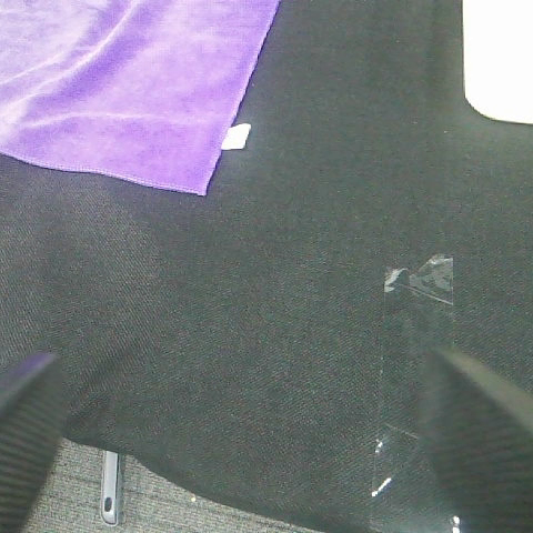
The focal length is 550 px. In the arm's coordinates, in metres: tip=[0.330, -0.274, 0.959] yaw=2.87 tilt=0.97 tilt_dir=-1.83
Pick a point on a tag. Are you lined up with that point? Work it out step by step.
Tag: pixel (238, 136)
Going straight down, the gripper lands: below the picture
Error right in the picture ≈ 0.002 m
Error up in the picture ≈ 0.283 m
Picture right, in the arm's axes = (cos(yaw), sin(yaw)) = (cos(2.87), sin(2.87)) = (-0.963, 0.268)
Picture up, in the arm's axes = (-sin(yaw), cos(yaw)) = (-0.268, -0.963)
Move = error right × picture right + error up × picture up = 0.002 × (-0.963, 0.268) + 0.283 × (-0.268, -0.963) = (-0.078, -0.272) m
Goal = tip + move = (0.330, -0.274) + (-0.078, -0.272) = (0.252, -0.546) m
Distance to move = √((-0.078)² + (-0.272)²) = 0.283 m
Lined up (within 0.02 m)? 0.283 ≥ 0.02, so no
